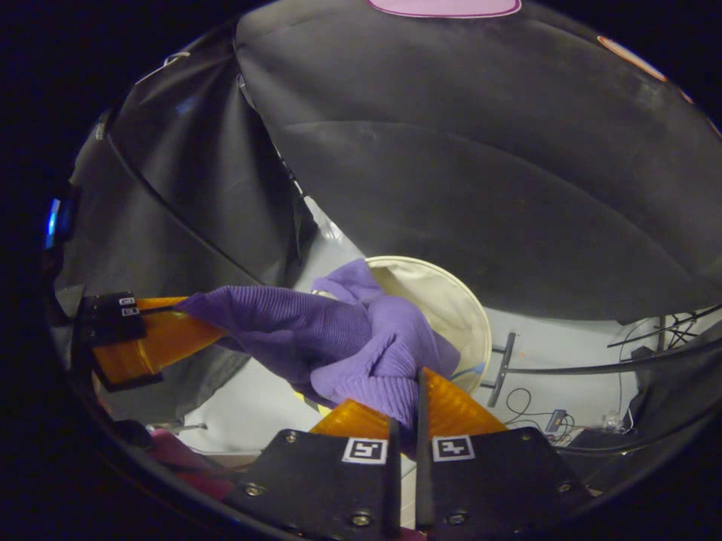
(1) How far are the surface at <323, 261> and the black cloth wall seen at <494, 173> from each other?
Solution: 56.6cm
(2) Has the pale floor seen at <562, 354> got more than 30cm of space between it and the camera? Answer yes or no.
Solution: yes
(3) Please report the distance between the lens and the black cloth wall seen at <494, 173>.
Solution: 31.1cm
